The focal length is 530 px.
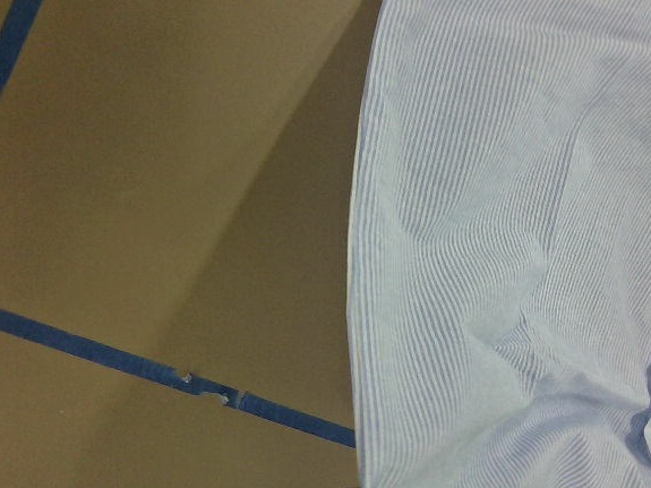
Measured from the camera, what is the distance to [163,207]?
0.246 metres

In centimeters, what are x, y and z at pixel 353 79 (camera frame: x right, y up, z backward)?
(1.4, 7.9, -25.2)

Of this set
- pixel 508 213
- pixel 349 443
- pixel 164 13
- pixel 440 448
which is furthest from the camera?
pixel 349 443

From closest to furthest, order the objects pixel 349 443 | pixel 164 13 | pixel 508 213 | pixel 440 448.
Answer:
pixel 440 448 < pixel 164 13 < pixel 508 213 < pixel 349 443

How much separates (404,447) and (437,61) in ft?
0.573

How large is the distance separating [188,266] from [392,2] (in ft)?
0.517

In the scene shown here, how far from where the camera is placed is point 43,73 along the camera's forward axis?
0.730 ft

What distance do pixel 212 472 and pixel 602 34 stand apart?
1.004 feet

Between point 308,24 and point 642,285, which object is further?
point 642,285

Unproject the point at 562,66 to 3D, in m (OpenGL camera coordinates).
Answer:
(0.120, 0.090, -0.264)

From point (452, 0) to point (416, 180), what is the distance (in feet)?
0.291

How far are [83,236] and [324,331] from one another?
0.413 feet

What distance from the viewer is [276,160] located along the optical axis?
25.2 centimetres

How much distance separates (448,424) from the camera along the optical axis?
207 millimetres

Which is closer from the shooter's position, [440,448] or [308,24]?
[440,448]

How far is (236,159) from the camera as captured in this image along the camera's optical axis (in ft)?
0.814

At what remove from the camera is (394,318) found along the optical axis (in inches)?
8.36

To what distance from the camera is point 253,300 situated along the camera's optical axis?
0.265 m

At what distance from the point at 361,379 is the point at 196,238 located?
0.114 metres

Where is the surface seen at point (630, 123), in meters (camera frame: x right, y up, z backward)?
(0.167, 0.066, -0.287)

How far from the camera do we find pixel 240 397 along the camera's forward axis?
27.5 cm

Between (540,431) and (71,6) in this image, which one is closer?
(71,6)

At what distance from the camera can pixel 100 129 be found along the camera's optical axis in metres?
0.233
